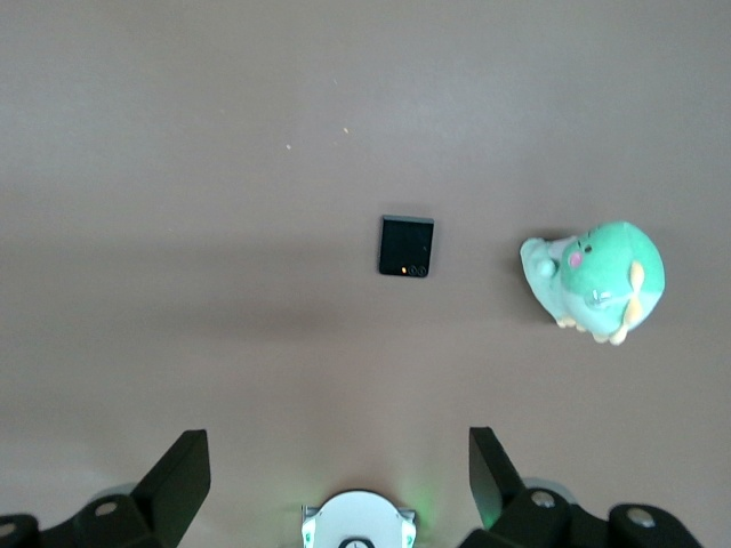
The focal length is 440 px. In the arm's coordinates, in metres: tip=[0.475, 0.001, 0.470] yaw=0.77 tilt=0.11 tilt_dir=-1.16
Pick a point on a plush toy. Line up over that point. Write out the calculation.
Plush toy: at (597, 280)
Going straight down, the gripper lands at: (370, 245)
Offset right in the image ≈ 0.243 m
Offset up in the image ≈ -0.013 m
Image right, in the arm's axes = (cos(yaw), sin(yaw)) = (cos(0.77), sin(0.77)) = (0.718, 0.696)
Image up, in the arm's axes = (-sin(yaw), cos(yaw)) = (-0.696, 0.718)
Move = offset right × image right + offset up × image up = 0.243 × (0.718, 0.696) + (-0.013) × (-0.696, 0.718) = (0.184, 0.160) m
Target = tip + move = (0.475, 0.001) + (0.184, 0.160) = (0.659, 0.161) m
Distance to move = √(0.184² + 0.160²) = 0.244 m
Lined up before moving (within 0.02 m)? 0.244 ≥ 0.02, so no
